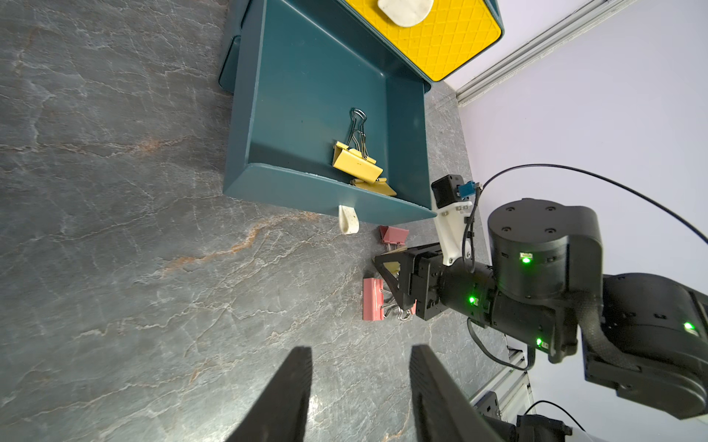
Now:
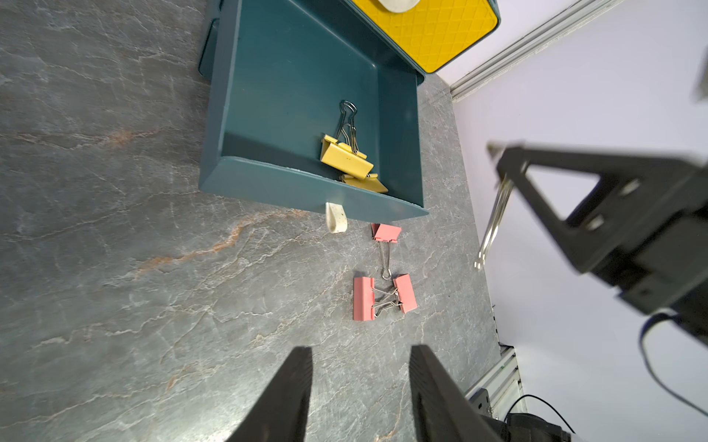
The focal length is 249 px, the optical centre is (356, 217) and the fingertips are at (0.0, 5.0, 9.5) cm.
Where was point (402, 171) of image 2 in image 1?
[409, 175]
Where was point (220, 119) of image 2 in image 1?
[247, 129]
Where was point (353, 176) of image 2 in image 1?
[363, 180]
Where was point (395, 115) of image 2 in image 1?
[403, 121]
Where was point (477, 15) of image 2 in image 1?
[481, 27]
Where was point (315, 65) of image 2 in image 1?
[327, 76]
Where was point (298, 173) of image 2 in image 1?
[316, 178]
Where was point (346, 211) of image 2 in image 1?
[357, 214]
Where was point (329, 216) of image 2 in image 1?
[342, 219]
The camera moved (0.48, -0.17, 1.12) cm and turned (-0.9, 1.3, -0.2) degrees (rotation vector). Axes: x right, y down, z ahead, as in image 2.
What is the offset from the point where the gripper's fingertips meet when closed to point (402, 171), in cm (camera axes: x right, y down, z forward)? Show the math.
In image 1: (409, 175)
Lens distortion: small
Without the rotation = (409, 175) rotated by (0.9, -1.3, 0.2) degrees = (403, 171)
Shift in x = 403 - 402 = 1 px, too small to triangulate
Depth by eye ≈ 26.9 cm
Right of the camera ≈ 4.9 cm
Down from the camera ≈ -4.7 cm
Offset = (right, down, depth) - fingertips = (4.9, -4.7, 26.9) - (0.0, 5.0, 9.5) = (4.9, -9.7, 17.4) cm
Is that point where the fingertips would close? no
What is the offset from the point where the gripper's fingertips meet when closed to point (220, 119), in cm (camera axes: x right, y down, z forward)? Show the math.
In image 1: (247, 129)
Lens distortion: small
Without the rotation = (247, 129) rotated by (0.9, -1.3, 0.2) degrees = (240, 123)
Shift in x = 240 - 220 = 20 px
Pixels from centre = 240 - 356 = -116 px
Depth = (focal length · move right - pixels from centre · move ahead) / shift = (249 · 0.48 - (-116) · 1.12) / 20 = (119.52 - (-129.92)) / 20 = 249.44 / 20 = 12.5 cm
Right of the camera ≈ -6.9 cm
Down from the camera ≈ -4.6 cm
Offset = (right, down, depth) - fingertips = (-6.9, -4.6, 12.5) - (0.0, 5.0, 9.5) = (-6.9, -9.6, 3.0) cm
Is that point where the fingertips would close? no
